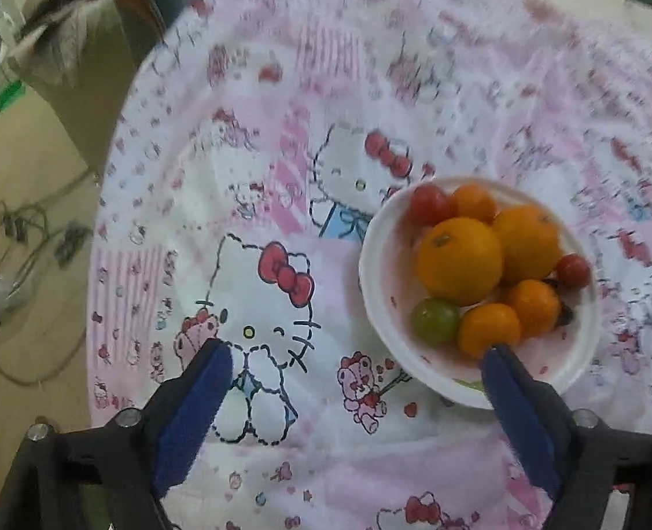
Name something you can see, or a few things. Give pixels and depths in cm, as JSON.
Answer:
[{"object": "small green tomato", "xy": [435, 321], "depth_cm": 22.5}, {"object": "round white foam bowl", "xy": [383, 295], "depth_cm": 24.2}, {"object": "pink-and-white cartoon-cat printed bedsheet", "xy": [296, 110], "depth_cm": 33.4}]

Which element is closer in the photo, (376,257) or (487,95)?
(376,257)

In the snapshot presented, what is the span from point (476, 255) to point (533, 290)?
0.177 feet

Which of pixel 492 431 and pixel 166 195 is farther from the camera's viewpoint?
pixel 166 195

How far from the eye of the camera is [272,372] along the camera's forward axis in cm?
21.3

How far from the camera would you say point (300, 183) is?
28.4 cm

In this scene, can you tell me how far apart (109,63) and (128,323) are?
52.0 cm

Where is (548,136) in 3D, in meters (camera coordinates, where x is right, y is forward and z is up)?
(0.254, 0.333, 0.147)

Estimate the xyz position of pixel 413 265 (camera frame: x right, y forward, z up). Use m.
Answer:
(0.066, 0.264, -0.001)

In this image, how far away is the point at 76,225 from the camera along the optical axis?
0.895 m

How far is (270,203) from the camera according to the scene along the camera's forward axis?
26.3cm

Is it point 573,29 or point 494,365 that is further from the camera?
point 573,29

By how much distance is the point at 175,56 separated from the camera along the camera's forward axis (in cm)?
30.2

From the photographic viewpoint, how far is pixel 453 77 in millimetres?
355

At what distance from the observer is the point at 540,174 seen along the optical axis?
1.010 ft

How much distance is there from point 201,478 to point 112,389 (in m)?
0.121

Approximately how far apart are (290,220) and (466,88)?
26.5cm

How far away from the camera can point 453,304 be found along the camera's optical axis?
0.229m
